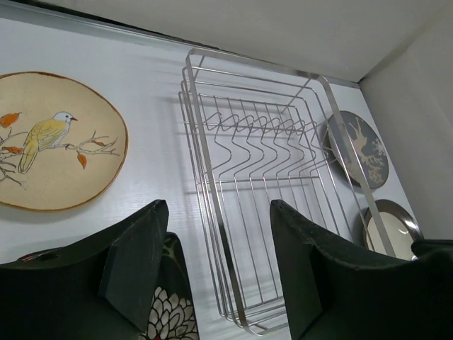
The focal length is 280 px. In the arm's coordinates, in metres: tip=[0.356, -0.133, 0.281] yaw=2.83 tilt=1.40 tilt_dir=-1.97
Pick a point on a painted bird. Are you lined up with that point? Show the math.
Painted bird: pixel (46, 134)
Going straight down, the gripper lands at: (130, 272)
Offset right in the picture ≈ -0.138 m
Offset up in the picture ≈ 0.165 m
Picture right, in the arm's axes = (cos(yaw), sin(yaw)) = (cos(2.83), sin(2.83)) = (-0.952, 0.307)
Picture up, in the arm's axes = (-sin(yaw), cos(yaw)) = (-0.307, -0.952)
Move = offset right × picture right + offset up × picture up = -0.138 × (-0.952, 0.307) + 0.165 × (-0.307, -0.952) = (0.081, -0.199) m
Goal = tip + move = (0.356, -0.133) + (0.081, -0.199) = (0.437, -0.332) m
Length of the move = √(0.081² + (-0.199)²) = 0.215 m
Lined up (within 0.02 m)? 0.215 ≥ 0.02, so no
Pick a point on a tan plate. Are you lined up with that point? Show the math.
Tan plate: pixel (64, 134)
Going straight down, the gripper lands at: (130, 272)
Offset right in the picture ≈ -0.119 m
Offset up in the picture ≈ 0.172 m
Picture right, in the arm's axes = (cos(yaw), sin(yaw)) = (cos(2.83), sin(2.83)) = (-0.952, 0.307)
Picture up, in the arm's axes = (-sin(yaw), cos(yaw)) = (-0.307, -0.952)
Move = offset right × picture right + offset up × picture up = -0.119 × (-0.952, 0.307) + 0.172 × (-0.307, -0.952) = (0.060, -0.200) m
Goal = tip + move = (0.356, -0.133) + (0.060, -0.200) = (0.416, -0.333) m
Length of the move = √(0.060² + (-0.200)²) = 0.209 m
Lined up (within 0.02 m)? 0.209 ≥ 0.02, so no
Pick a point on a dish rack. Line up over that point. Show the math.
Dish rack: pixel (255, 120)
Going straight down, the gripper lands at: (130, 272)
Offset right in the picture ≈ 0.196 m
Offset up in the picture ≈ 0.307 m
Picture right, in the arm's axes = (cos(yaw), sin(yaw)) = (cos(2.83), sin(2.83)) = (-0.952, 0.307)
Picture up, in the arm's axes = (-sin(yaw), cos(yaw)) = (-0.307, -0.952)
Move = offset right × picture right + offset up × picture up = 0.196 × (-0.952, 0.307) + 0.307 × (-0.307, -0.952) = (-0.281, -0.232) m
Goal = tip + move = (0.356, -0.133) + (-0.281, -0.232) = (0.075, -0.365) m
Length of the move = √((-0.281)² + (-0.232)²) = 0.364 m
Lined up already (within 0.02 m)? 0.364 ≥ 0.02, so no
